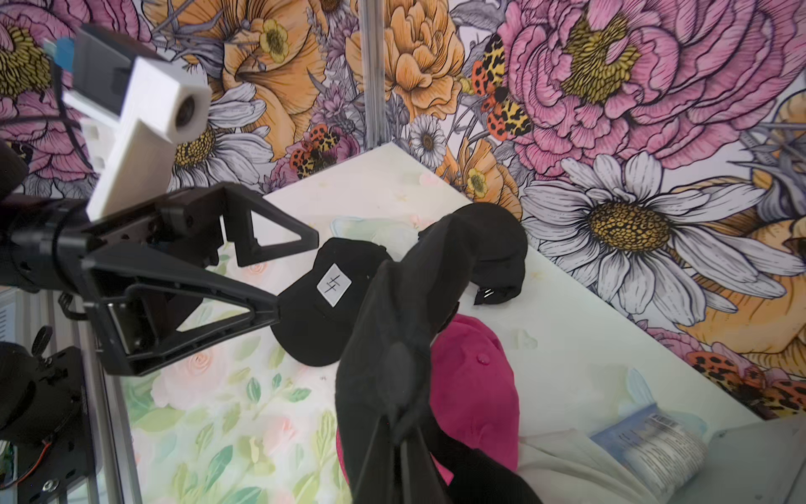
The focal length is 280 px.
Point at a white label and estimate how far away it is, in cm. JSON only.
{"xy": [331, 296], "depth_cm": 44.0}
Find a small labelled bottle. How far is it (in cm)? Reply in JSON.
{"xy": [655, 444], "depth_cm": 34.6}
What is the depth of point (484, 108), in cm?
51.9
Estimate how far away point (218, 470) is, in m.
0.351
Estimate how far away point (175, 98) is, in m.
0.145
